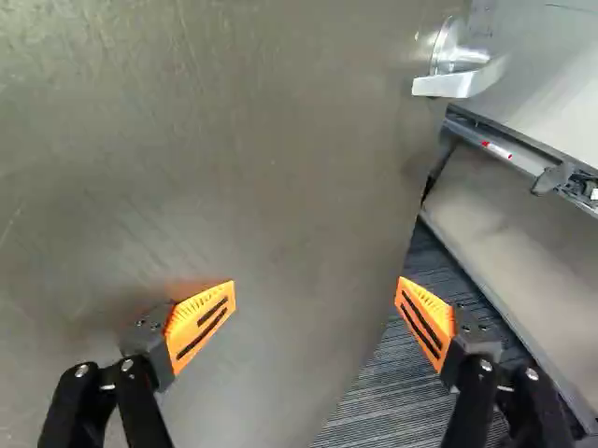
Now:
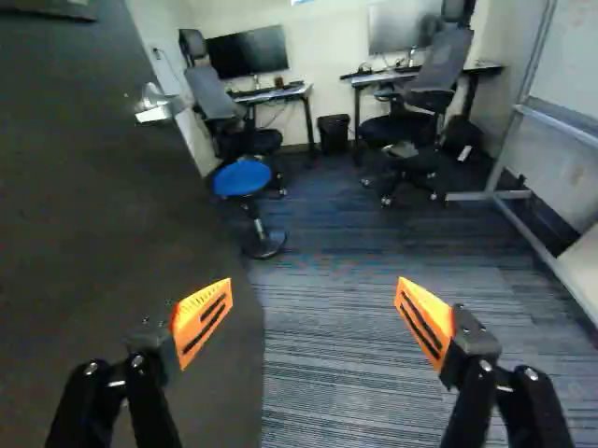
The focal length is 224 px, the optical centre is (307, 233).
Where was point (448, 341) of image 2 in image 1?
on the gripper
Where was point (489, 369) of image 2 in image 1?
on the gripper
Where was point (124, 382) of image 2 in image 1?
on the gripper
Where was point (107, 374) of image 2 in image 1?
on the gripper
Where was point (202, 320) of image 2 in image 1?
on the gripper
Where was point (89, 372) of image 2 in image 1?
on the gripper
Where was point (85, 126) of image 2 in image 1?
out of view
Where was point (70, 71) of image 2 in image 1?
out of view
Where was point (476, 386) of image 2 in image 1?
on the gripper
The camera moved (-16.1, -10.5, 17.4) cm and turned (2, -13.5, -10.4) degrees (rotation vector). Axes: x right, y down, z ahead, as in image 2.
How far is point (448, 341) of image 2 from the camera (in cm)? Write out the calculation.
In image 1: it moves with the camera, so can't triangulate
Depth by eye ≈ 11.6 cm
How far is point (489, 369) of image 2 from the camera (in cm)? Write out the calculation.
In image 1: it moves with the camera, so can't triangulate
Depth by eye ≈ 10.2 cm
